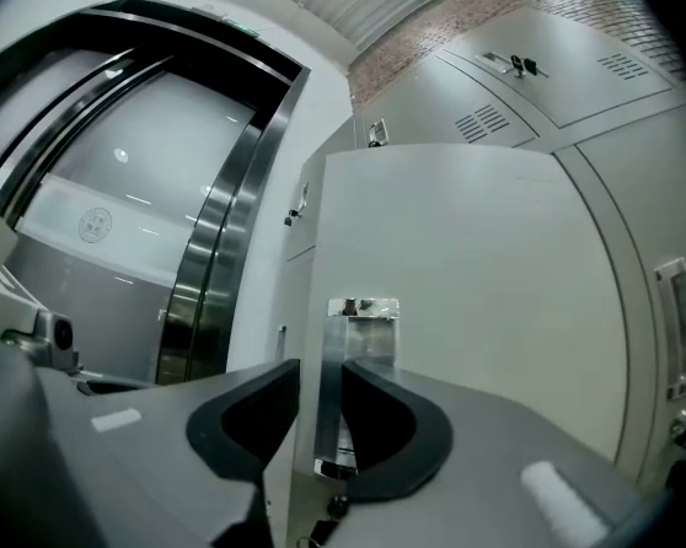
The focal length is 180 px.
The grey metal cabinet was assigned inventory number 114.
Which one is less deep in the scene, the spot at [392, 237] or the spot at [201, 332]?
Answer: the spot at [392, 237]
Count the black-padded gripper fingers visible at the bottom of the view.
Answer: Two fingers
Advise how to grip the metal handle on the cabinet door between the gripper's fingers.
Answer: Close the fingers on its sides
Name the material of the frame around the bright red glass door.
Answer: The glass door is frosted grey-white rather than red, and its frame is shiny metal.
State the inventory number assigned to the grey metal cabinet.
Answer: The grey metal cabinet's inventory number is 114.
